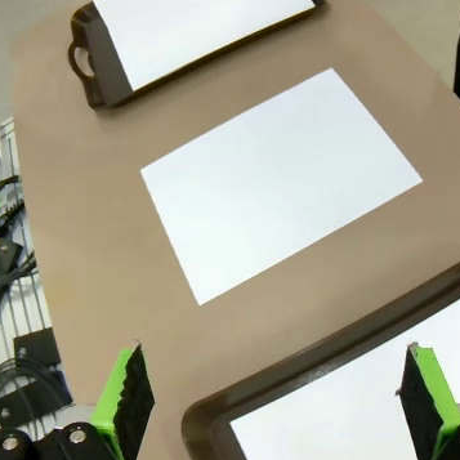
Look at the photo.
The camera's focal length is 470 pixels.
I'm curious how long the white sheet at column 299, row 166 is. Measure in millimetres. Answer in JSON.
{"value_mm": 257}
